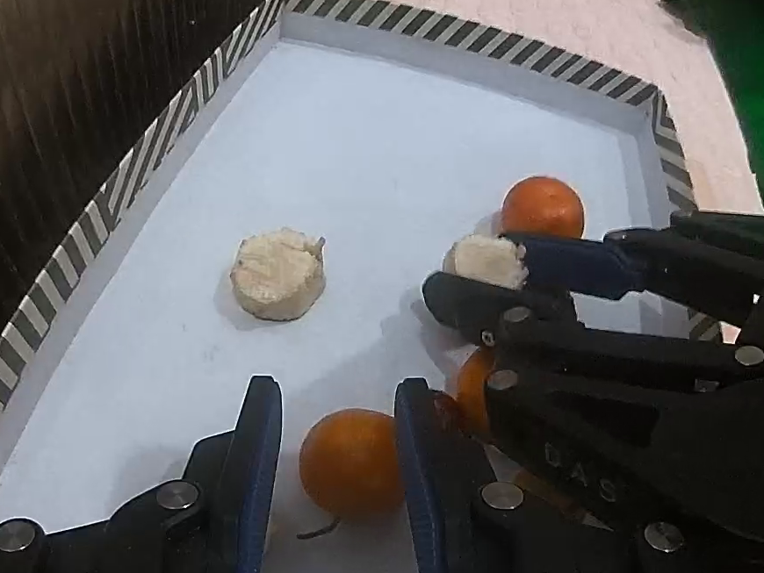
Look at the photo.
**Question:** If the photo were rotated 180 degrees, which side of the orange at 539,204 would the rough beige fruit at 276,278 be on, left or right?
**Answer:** right

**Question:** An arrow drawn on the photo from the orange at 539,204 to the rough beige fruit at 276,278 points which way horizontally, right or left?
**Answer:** left

